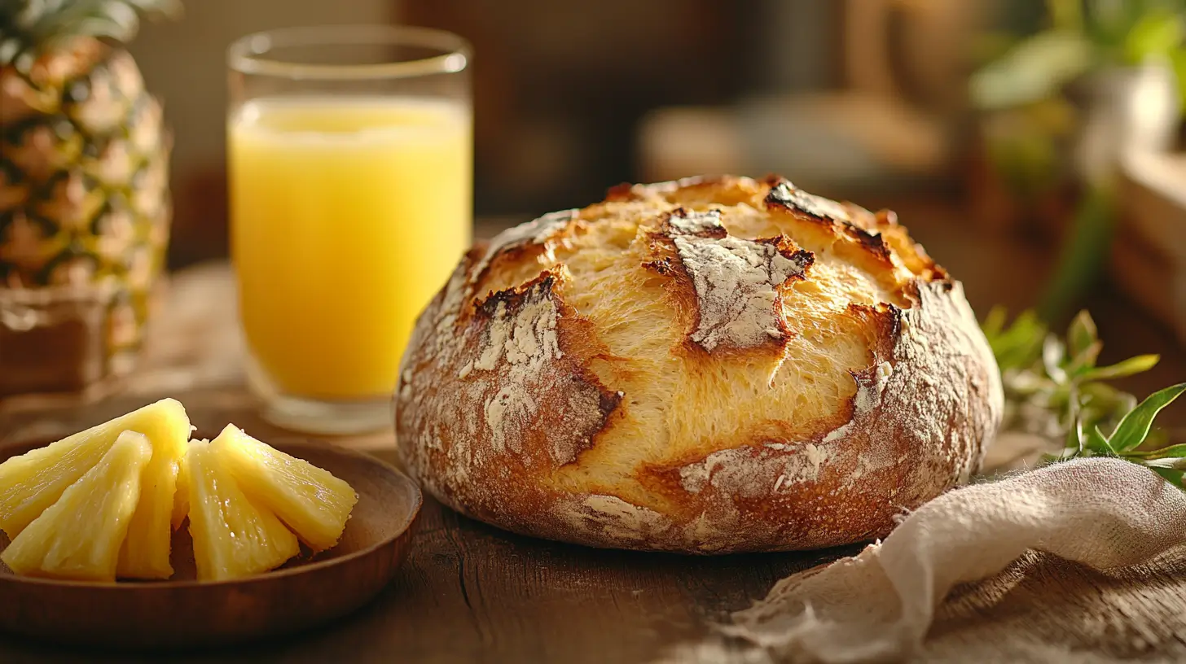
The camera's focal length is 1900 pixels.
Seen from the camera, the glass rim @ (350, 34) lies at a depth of 74 centimeters.
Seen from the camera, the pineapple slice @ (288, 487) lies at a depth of 53 centimeters.
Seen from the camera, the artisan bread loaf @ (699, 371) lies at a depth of 56 centimeters.
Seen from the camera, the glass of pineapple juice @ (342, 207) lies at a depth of 68 centimeters.
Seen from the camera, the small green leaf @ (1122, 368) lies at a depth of 65 centimeters.
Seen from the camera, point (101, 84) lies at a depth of 75 centimeters.
